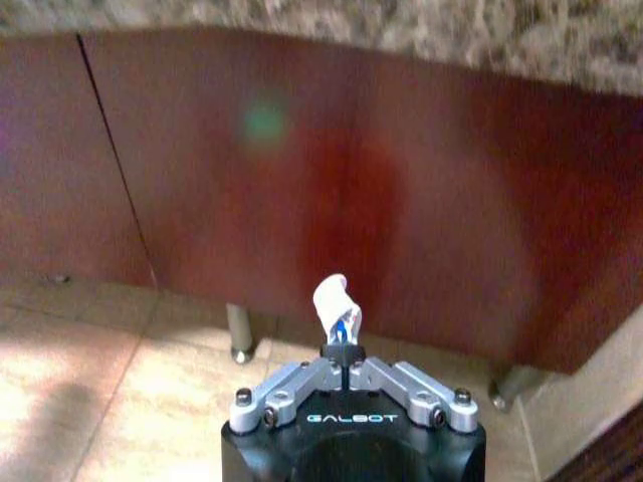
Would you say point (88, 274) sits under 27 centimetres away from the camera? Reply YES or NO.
NO
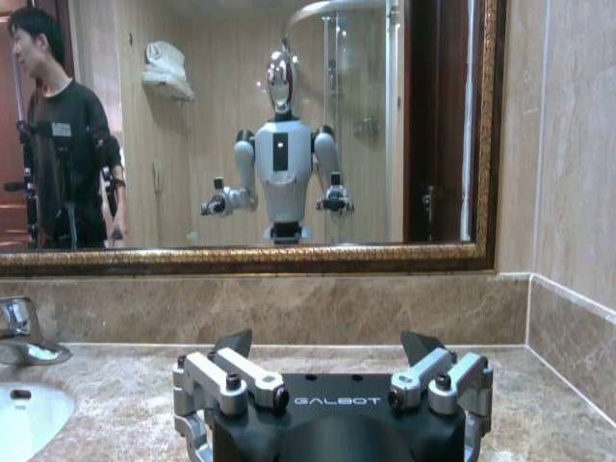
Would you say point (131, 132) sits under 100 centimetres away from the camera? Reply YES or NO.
NO
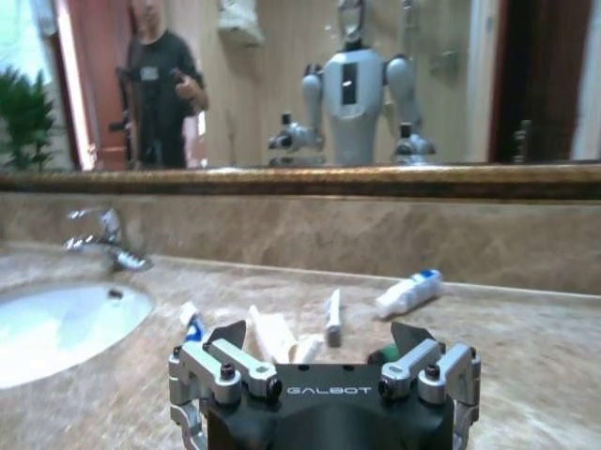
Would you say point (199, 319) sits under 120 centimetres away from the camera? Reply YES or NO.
YES
